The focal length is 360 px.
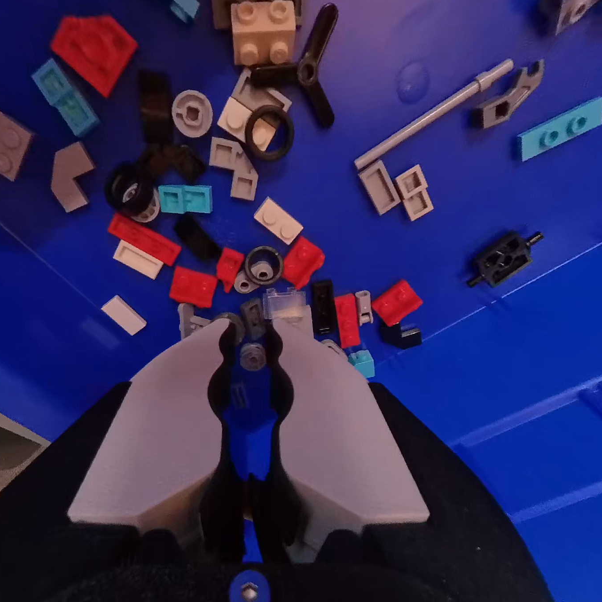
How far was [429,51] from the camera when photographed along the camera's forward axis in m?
0.117

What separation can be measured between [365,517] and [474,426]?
0.084 metres

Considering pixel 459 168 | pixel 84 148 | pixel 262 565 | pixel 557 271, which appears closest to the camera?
pixel 262 565

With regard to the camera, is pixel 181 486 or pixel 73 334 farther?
pixel 73 334

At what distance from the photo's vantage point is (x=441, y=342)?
162 mm

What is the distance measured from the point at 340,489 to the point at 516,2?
13.5 cm

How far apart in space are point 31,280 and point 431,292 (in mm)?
149

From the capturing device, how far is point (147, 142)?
0.357 feet

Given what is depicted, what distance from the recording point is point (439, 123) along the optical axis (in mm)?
127

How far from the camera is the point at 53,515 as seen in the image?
0.176 feet

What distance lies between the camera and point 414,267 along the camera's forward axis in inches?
5.86

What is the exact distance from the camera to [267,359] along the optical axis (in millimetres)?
126

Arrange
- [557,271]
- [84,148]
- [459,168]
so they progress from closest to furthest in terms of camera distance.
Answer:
[84,148] < [459,168] < [557,271]

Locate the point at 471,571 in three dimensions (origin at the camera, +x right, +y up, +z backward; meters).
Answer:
(0.027, -0.043, -0.055)

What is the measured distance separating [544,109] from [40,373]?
17.5 centimetres

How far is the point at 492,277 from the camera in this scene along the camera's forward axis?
153 mm

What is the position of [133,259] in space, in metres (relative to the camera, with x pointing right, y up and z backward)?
(-0.061, 0.014, -0.125)

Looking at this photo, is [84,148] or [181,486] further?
[84,148]

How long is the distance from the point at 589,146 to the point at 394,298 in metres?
0.076

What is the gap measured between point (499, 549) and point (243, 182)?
0.373 feet

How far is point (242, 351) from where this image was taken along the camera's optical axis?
150 mm

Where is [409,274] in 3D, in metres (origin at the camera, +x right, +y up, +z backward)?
(0.041, 0.009, -0.150)

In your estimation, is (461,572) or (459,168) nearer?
(461,572)
